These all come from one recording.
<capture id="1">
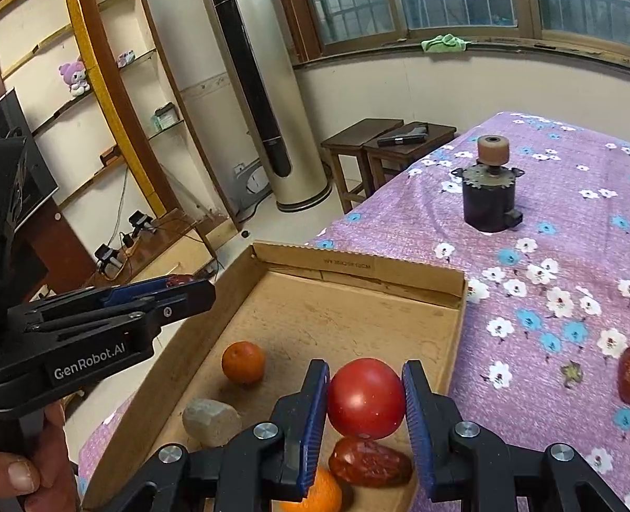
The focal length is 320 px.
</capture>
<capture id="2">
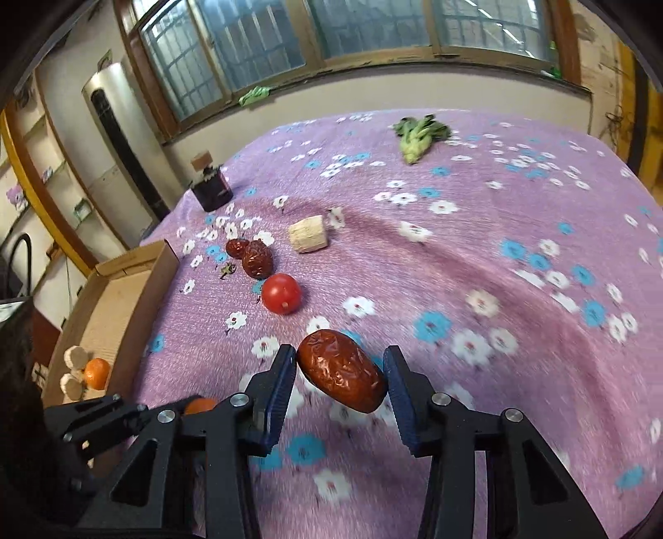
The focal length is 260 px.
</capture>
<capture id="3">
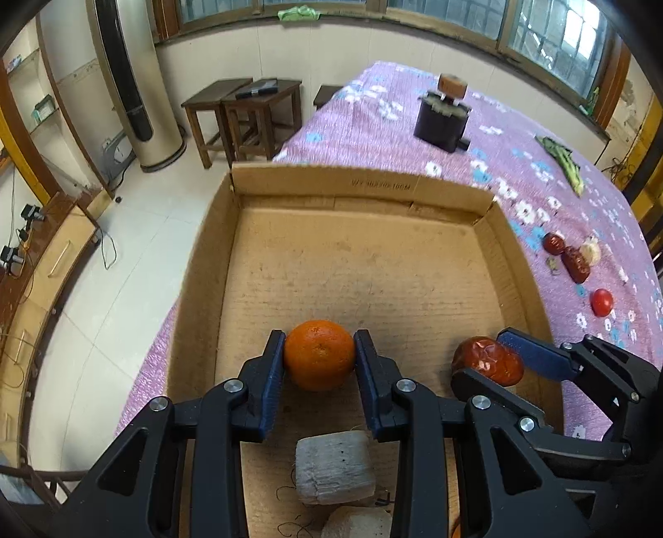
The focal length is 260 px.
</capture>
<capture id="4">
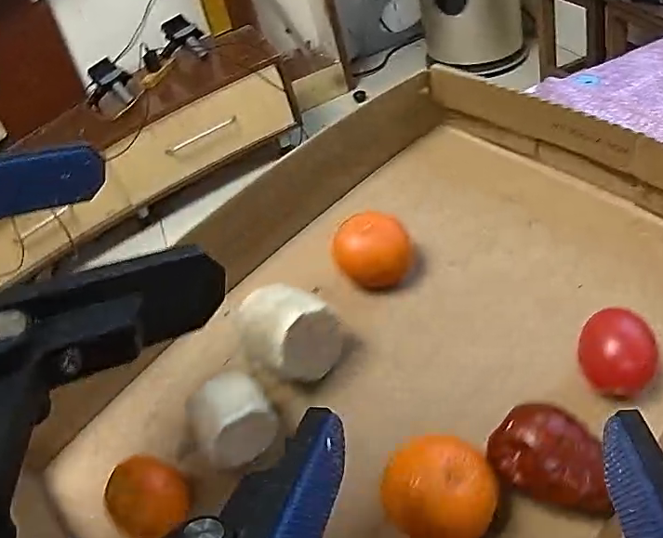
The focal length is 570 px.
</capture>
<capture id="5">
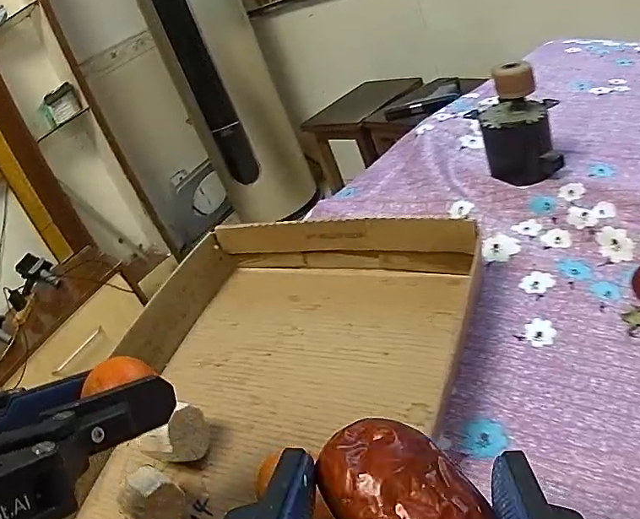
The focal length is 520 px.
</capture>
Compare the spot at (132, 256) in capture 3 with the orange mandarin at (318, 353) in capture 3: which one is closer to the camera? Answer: the orange mandarin at (318, 353) in capture 3
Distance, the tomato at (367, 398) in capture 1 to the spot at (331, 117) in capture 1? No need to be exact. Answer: 199 cm
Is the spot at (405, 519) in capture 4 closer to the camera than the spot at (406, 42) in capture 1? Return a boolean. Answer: true
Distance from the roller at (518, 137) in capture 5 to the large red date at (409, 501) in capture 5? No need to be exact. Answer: 33 cm
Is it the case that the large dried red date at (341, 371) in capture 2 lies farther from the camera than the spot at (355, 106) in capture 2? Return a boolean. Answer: false
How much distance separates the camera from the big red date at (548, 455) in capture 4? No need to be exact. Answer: 16 cm
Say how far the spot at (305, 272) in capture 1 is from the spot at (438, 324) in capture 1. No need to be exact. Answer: 13 cm
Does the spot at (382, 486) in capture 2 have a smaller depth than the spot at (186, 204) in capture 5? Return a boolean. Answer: true
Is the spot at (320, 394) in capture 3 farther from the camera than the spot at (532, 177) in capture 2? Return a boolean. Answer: false
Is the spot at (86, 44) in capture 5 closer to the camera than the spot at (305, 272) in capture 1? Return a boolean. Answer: false
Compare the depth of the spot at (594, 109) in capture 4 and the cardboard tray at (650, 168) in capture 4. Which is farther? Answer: the spot at (594, 109) in capture 4
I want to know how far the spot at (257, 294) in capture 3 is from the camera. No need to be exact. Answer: 14 cm
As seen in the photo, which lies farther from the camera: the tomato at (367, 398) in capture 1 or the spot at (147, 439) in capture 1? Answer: the spot at (147, 439) in capture 1
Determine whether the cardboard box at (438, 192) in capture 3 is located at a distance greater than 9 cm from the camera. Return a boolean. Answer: true
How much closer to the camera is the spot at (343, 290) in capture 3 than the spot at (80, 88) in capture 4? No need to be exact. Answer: 168 cm
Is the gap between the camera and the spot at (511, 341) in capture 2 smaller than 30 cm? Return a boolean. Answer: true
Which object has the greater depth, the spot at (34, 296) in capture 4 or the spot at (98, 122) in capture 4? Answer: the spot at (98, 122) in capture 4
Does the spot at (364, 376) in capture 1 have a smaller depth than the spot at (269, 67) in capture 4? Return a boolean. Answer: true
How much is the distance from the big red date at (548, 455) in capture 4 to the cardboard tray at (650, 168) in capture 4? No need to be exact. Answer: 15 cm
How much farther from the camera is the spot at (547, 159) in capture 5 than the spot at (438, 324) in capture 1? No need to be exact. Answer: 14 cm
